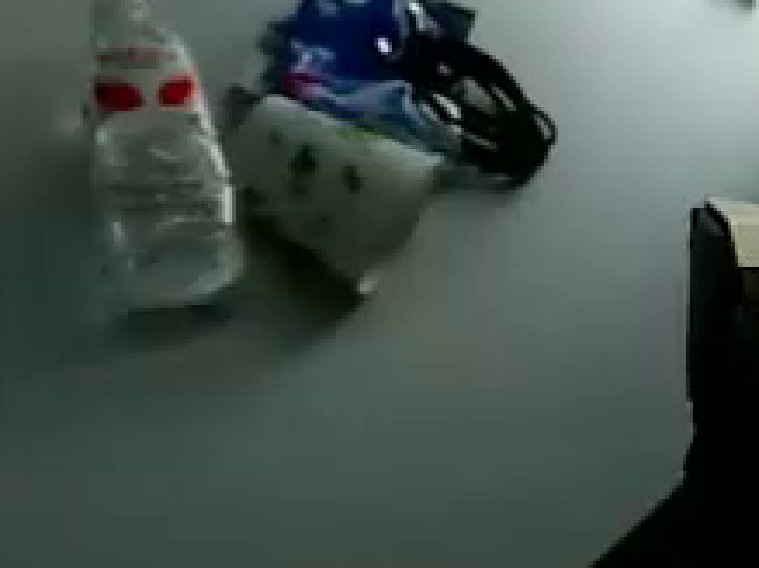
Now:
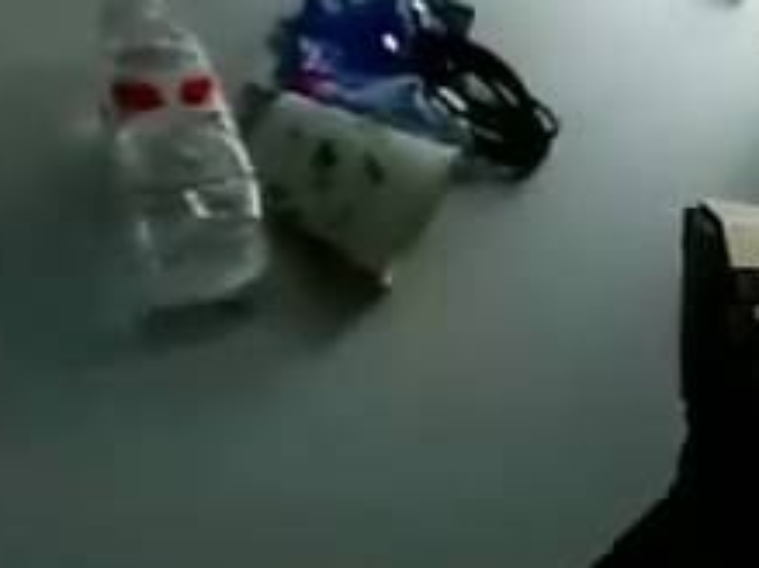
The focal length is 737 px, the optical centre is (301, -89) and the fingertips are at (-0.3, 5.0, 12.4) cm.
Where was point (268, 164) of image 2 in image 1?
[244, 169]
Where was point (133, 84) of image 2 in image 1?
[113, 85]
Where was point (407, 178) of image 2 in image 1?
[387, 186]
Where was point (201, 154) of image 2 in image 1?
[178, 157]
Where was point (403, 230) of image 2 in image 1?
[383, 238]
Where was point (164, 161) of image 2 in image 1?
[141, 162]
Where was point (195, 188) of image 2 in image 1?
[170, 191]
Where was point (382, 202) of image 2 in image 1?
[361, 210]
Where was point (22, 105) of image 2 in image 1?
[20, 101]
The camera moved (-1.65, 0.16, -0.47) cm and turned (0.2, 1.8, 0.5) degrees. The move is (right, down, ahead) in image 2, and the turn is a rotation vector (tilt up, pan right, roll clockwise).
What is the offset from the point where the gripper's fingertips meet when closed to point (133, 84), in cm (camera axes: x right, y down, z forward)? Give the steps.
In image 1: (113, 85)
Lens distortion: small
Without the rotation = (113, 85) rotated by (-0.2, -1.8, -0.5) degrees = (90, 91)
Parallax in x = 90 − 133 = -43 px
Pixels from centre = 90 − 301 = -211 px
Depth = (focal length × move right − pixels from centre × move ahead) ÷ parallax = (737 × (-1.65) − (-211) × (-0.47)) ÷ (-43) = (-1216.05 − 99.17) ÷ (-43) = -1315.22 ÷ (-43) = 30.6 cm
Right of the camera ≈ -7.3 cm
Down from the camera ≈ 7.5 cm
Offset = (right, down, depth) − fingertips = (-7.3, 7.5, 30.6) − (-0.3, 5.0, 12.4) = (-7.0, 2.5, 18.2) cm
Between the fingers? no
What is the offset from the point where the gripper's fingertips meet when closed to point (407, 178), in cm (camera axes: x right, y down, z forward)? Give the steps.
In image 1: (387, 186)
Lens distortion: large, but it has little effect on this depth
Without the rotation = (387, 186) rotated by (-0.2, -1.8, -0.5) degrees = (366, 187)
Parallax in x = 366 − 407 = -41 px
Pixels from centre = 366 − 301 = 65 px
Depth = (focal length × move right − pixels from centre × move ahead) ÷ parallax = (737 × (-1.65) − 65 × (-0.47)) ÷ (-41) = (-1216.05 − (-30.55)) ÷ (-41) = -1185.5 ÷ (-41) = 28.9 cm
Right of the camera ≈ 4.4 cm
Down from the camera ≈ 11.1 cm
Offset = (right, down, depth) − fingertips = (4.4, 11.1, 28.9) − (-0.3, 5.0, 12.4) = (4.7, 6.1, 16.5) cm
Between the fingers? no
